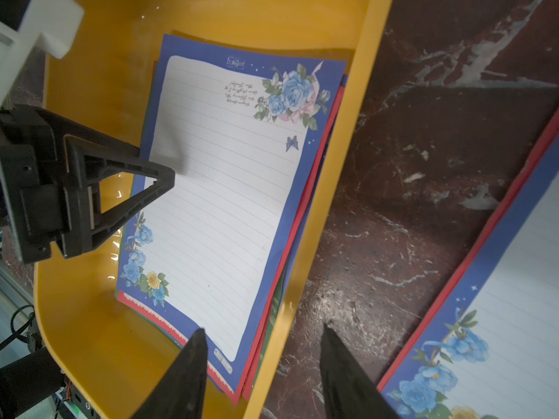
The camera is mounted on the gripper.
the surface at <172, 98> depth estimate: 20.7cm.
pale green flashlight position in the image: Pale green flashlight not found.
the surface at <277, 229> ↔ the blue floral sheet @ <222, 181> distance: 6.2cm.
the surface at <377, 159> z-depth: 16.3cm.
